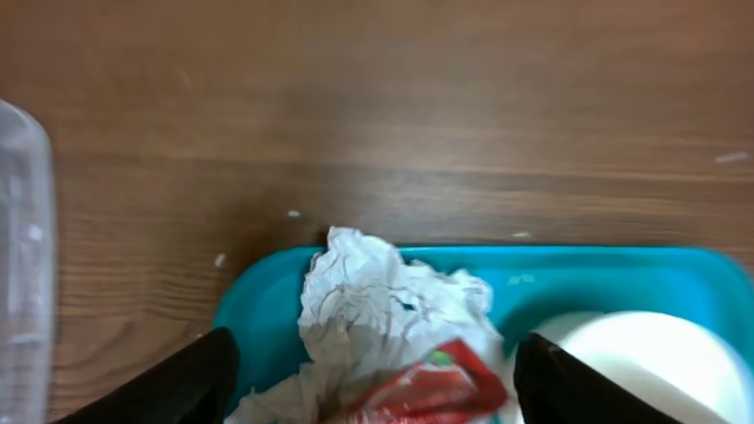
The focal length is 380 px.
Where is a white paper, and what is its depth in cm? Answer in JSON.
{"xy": [389, 307], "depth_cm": 20.2}
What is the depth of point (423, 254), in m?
0.21
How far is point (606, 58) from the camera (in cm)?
22.5
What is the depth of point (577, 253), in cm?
21.2
